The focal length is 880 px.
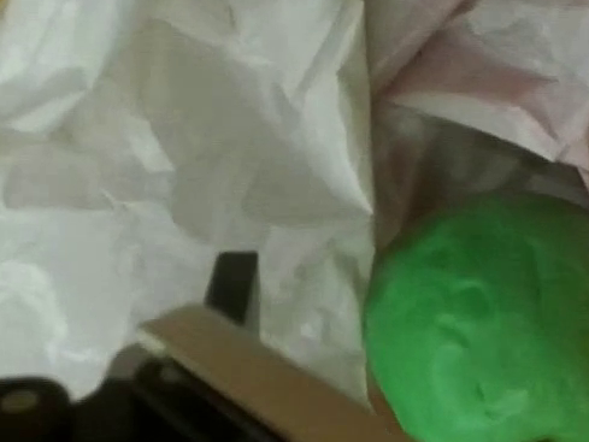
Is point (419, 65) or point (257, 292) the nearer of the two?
point (257, 292)

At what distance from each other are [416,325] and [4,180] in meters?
0.110

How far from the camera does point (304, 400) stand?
9.8cm

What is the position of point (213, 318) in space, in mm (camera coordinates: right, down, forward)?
(-11, 13, 122)

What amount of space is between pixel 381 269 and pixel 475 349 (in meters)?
0.036

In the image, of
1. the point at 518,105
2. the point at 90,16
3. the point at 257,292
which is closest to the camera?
the point at 257,292

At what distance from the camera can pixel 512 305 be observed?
0.218m

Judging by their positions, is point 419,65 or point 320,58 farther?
point 419,65

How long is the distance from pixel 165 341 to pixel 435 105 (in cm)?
15.1

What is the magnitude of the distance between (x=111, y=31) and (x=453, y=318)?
110 millimetres

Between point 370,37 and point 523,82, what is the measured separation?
0.144 feet

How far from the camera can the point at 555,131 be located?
0.764 feet

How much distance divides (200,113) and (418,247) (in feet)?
0.221

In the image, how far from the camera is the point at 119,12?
0.207 m

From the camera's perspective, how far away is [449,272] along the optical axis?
22.6 centimetres

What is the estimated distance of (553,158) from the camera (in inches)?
9.18

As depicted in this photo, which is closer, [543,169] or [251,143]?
[251,143]

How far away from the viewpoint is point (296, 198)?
22.5 centimetres

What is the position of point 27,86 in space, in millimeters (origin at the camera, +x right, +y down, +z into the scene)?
(-67, -34, 222)

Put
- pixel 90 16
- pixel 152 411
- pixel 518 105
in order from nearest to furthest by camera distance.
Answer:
1. pixel 152 411
2. pixel 90 16
3. pixel 518 105

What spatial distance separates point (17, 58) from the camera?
8.72 inches

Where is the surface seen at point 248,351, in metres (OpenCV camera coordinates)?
(-0.006, 0.016, 0.111)

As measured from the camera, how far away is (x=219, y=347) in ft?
0.368
